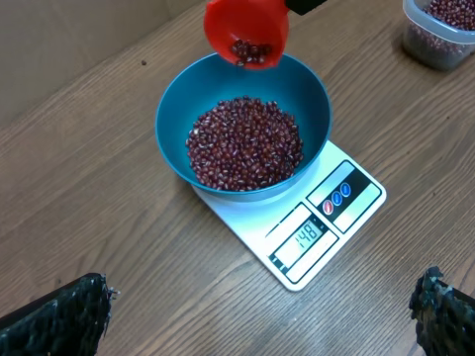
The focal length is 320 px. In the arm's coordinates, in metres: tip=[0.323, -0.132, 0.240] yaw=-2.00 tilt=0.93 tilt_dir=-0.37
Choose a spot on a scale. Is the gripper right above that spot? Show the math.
Scale: at (296, 226)
Where the gripper would land: (280, 327)
Error right in the image ≈ 0.018 m
Error up in the image ≈ 0.095 m
Image right, in the arm's axes = (cos(yaw), sin(yaw)) = (cos(-2.00), sin(-2.00)) = (-0.416, -0.909)
Image up, in the arm's axes = (-sin(yaw), cos(yaw)) = (0.909, -0.416)
Move = error right × image right + error up × image up = 0.018 × (-0.416, -0.909) + 0.095 × (0.909, -0.416) = (0.079, -0.056) m
Goal = tip + move = (0.323, -0.132) + (0.079, -0.056) = (0.402, -0.188) m
Distance to move = √(0.079² + (-0.056)²) = 0.097 m
Lined up (within 0.02 m)? 0.097 ≥ 0.02, so no
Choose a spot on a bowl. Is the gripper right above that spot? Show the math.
Bowl: at (212, 80)
Where the gripper would land: (280, 327)
Error right in the image ≈ -0.072 m
Error up in the image ≈ 0.243 m
Image right, in the arm's axes = (cos(yaw), sin(yaw)) = (cos(-2.00), sin(-2.00)) = (-0.416, -0.909)
Image up, in the arm's axes = (-sin(yaw), cos(yaw)) = (0.909, -0.416)
Move = error right × image right + error up × image up = -0.072 × (-0.416, -0.909) + 0.243 × (0.909, -0.416) = (0.251, -0.036) m
Goal = tip + move = (0.323, -0.132) + (0.251, -0.036) = (0.574, -0.168) m
Distance to move = √(0.251² + (-0.036)²) = 0.254 m
Lined up (within 0.02 m)? 0.254 ≥ 0.02, so no
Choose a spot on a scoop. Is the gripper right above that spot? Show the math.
Scoop: at (247, 20)
Where the gripper would land: (280, 327)
Error right in the image ≈ -0.018 m
Error up in the image ≈ 0.196 m
Image right, in the arm's axes = (cos(yaw), sin(yaw)) = (cos(-2.00), sin(-2.00)) = (-0.416, -0.909)
Image up, in the arm's axes = (-sin(yaw), cos(yaw)) = (0.909, -0.416)
Move = error right × image right + error up × image up = -0.018 × (-0.416, -0.909) + 0.196 × (0.909, -0.416) = (0.186, -0.065) m
Goal = tip + move = (0.323, -0.132) + (0.186, -0.065) = (0.509, -0.197) m
Distance to move = √(0.186² + (-0.065)²) = 0.197 m
Lined up (within 0.02 m)? 0.197 ≥ 0.02, so no
